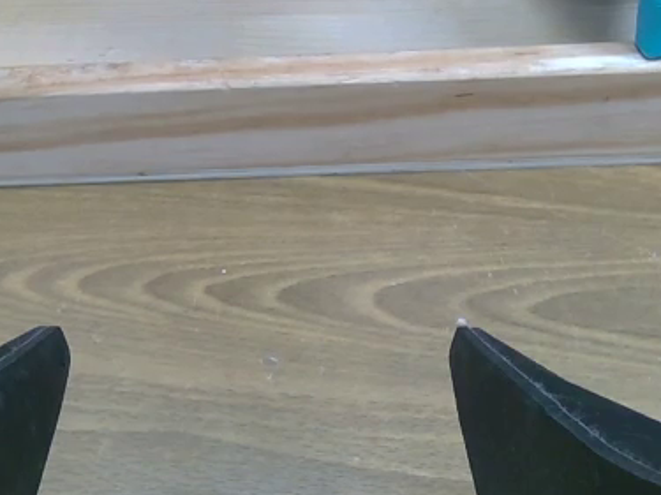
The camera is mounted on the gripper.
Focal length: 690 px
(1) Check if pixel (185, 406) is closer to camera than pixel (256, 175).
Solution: Yes
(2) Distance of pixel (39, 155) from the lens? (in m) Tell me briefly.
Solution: That's 0.275 meters.
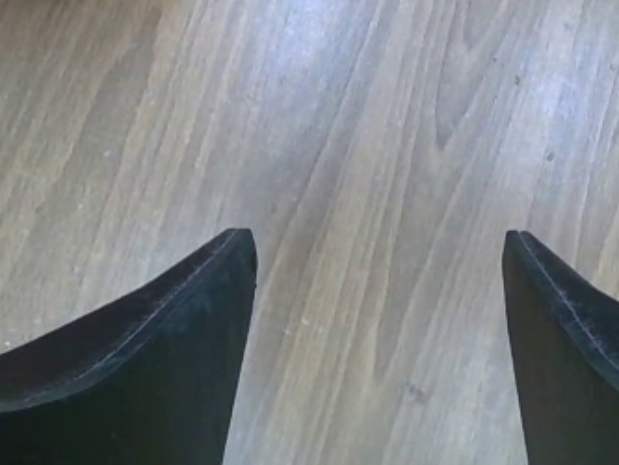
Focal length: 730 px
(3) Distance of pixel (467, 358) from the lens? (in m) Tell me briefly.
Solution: That's 0.301 meters.
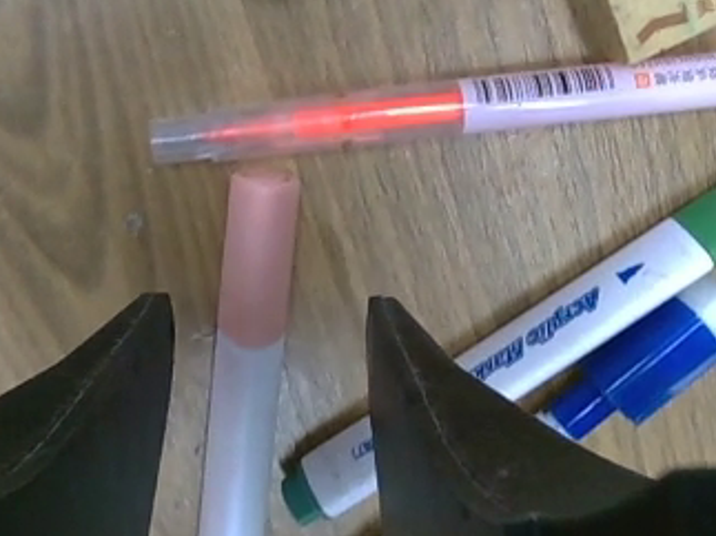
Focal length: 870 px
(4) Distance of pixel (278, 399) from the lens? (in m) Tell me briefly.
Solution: That's 0.170 meters.
